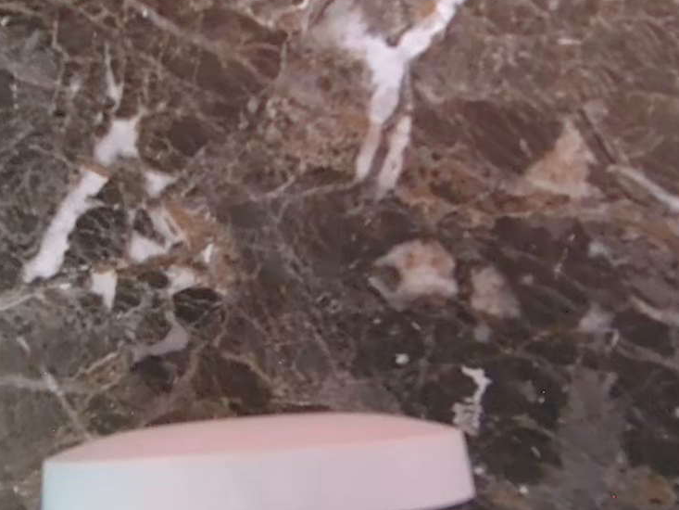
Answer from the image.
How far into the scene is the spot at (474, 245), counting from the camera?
Maybe 5.5 inches.

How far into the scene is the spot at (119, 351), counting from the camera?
Maybe 4.7 inches.

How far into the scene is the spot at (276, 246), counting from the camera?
Maybe 5.2 inches.

